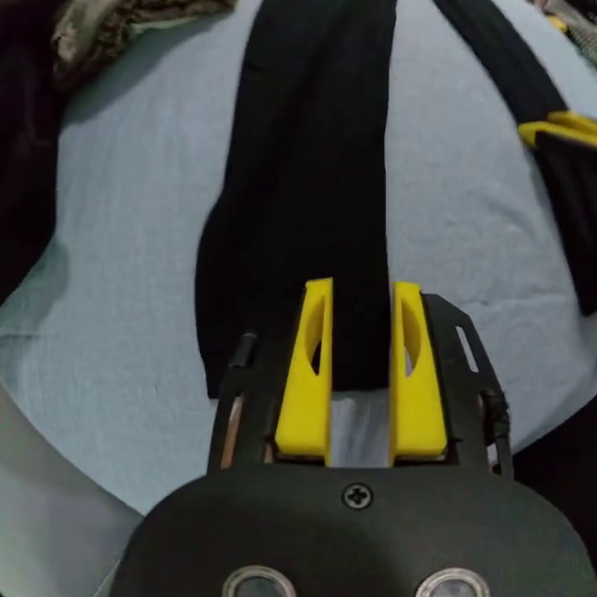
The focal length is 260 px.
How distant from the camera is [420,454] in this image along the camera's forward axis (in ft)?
0.186

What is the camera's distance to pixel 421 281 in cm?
18.7

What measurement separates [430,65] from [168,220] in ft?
1.070

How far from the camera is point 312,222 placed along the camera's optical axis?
0.625 ft

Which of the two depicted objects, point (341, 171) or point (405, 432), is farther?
point (341, 171)

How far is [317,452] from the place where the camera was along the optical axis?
0.063 metres

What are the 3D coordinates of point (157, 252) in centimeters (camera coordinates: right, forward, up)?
(-11.4, 19.6, 3.5)

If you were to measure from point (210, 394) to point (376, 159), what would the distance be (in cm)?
22.7

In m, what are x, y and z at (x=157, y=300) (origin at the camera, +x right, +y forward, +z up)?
(-0.110, 0.193, -0.002)

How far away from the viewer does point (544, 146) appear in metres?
0.172

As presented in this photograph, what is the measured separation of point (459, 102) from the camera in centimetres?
20.1

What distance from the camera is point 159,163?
0.203 m

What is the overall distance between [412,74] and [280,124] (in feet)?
0.544

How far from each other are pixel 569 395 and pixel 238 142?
419 millimetres

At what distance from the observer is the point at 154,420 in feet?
0.614

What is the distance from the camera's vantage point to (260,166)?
0.644 ft

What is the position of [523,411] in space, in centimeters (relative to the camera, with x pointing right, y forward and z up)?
(20.5, 17.4, -11.2)

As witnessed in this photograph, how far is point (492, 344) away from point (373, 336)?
0.109 meters

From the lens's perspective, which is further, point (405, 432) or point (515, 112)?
point (515, 112)

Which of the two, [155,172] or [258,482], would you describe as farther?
[155,172]

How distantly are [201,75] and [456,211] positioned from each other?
0.293 metres
